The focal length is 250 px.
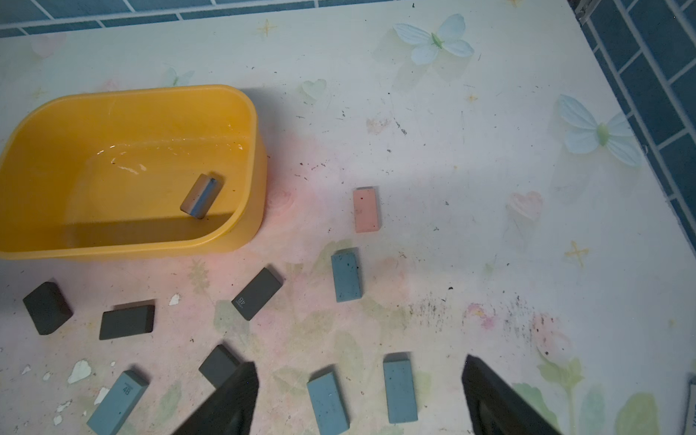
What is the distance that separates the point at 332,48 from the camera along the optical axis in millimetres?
376

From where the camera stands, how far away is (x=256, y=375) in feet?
0.307

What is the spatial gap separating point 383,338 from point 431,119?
252 mm

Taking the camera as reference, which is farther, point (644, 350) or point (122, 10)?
point (122, 10)

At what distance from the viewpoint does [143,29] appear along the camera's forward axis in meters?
0.413

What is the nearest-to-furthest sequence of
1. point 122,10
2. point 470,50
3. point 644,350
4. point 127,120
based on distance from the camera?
point 644,350
point 127,120
point 470,50
point 122,10

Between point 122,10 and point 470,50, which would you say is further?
point 122,10

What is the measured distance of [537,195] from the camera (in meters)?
0.282

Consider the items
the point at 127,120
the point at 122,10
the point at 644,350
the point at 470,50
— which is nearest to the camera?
the point at 644,350

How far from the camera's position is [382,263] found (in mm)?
264

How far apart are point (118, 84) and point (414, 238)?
46.4 centimetres

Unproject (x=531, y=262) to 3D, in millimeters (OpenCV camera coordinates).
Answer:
(193, 44, 257)

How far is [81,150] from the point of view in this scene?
11.88 inches

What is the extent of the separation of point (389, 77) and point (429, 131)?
0.098m

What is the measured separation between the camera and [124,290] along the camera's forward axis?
26.8 cm

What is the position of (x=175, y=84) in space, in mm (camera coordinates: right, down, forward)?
(-245, -176, 367)

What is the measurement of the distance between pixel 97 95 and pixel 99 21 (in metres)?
0.247

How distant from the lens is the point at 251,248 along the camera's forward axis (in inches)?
10.87

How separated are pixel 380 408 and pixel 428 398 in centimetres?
4.5

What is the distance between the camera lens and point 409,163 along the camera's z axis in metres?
0.304

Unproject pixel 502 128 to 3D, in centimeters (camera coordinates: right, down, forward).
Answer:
(19.5, -10.5, 31.5)

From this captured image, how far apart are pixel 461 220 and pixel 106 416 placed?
0.380 meters

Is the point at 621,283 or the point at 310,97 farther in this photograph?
the point at 310,97
